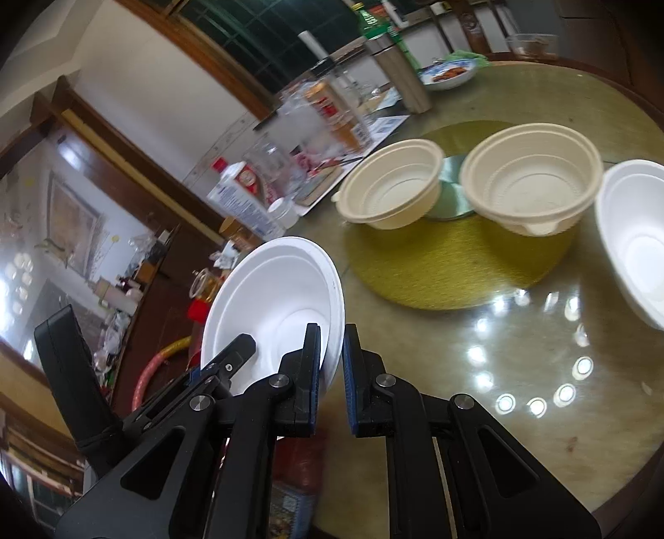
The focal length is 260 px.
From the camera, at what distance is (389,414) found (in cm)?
6.9

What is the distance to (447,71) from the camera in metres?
0.441

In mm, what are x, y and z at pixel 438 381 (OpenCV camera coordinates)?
(99, 99, 201)

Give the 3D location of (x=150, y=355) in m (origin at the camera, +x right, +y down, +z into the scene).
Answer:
(-0.838, 0.396, 0.938)

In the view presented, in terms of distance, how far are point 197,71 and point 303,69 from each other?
2.263 feet

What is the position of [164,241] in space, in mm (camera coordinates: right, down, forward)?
(-1011, -181, 1336)

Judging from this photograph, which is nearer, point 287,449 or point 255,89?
point 287,449

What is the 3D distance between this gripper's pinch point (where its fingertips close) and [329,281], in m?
0.031

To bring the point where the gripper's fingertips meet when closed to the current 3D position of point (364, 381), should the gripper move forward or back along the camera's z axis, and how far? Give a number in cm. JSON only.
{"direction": "back", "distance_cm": 4.7}

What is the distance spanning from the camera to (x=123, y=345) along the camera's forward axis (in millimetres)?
869

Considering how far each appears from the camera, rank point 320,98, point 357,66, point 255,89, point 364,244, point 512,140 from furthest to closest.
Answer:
point 255,89 → point 357,66 → point 320,98 → point 364,244 → point 512,140

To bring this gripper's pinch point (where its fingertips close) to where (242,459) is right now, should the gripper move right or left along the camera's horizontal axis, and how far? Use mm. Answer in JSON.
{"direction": "left", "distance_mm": 22}

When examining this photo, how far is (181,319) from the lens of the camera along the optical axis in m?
1.159

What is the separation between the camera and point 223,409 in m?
0.072

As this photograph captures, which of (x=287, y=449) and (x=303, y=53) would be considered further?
(x=303, y=53)

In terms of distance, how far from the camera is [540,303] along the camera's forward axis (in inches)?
6.71

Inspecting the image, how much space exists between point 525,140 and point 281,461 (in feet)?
1.404

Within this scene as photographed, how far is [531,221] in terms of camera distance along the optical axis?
0.135 metres

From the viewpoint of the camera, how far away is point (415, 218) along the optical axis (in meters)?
0.267

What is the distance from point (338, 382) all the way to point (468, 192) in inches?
9.13

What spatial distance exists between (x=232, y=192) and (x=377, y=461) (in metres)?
0.440

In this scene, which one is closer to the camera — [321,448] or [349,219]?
[321,448]

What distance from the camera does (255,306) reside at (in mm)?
195

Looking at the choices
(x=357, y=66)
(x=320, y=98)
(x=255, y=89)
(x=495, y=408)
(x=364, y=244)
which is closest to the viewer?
(x=495, y=408)

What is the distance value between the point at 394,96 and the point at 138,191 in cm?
151.8

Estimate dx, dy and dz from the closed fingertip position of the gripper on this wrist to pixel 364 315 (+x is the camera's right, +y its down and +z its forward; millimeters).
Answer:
(40, 15, 165)

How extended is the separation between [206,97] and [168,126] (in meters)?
0.361
